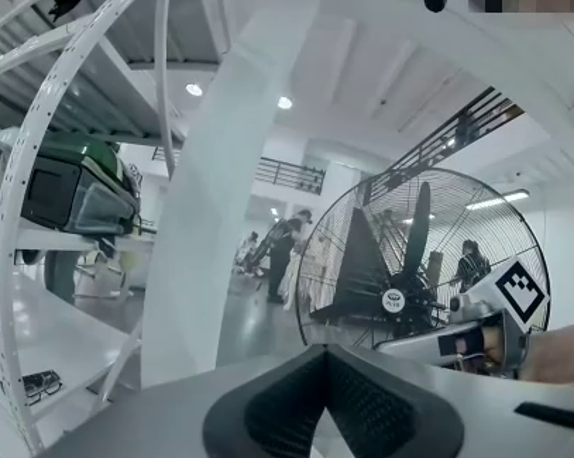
Q: How far away does the surface at x=497, y=155 sit from the point where this was shot?
A: 178.9 centimetres.
Q: Which object has the greater depth, the surface at x=391, y=188 or the surface at x=302, y=126?
A: The surface at x=302, y=126.
Q: How much distance lies between the surface at x=215, y=282 and the surface at x=391, y=188, point to point?
A: 66.7 centimetres.
Q: At what distance from the camera does the surface at x=161, y=86 appear?
A: 54.1 centimetres.
Q: Tell me how far into the scene the surface at x=230, y=75 sits, measured from the camera.
A: 73.1 centimetres.
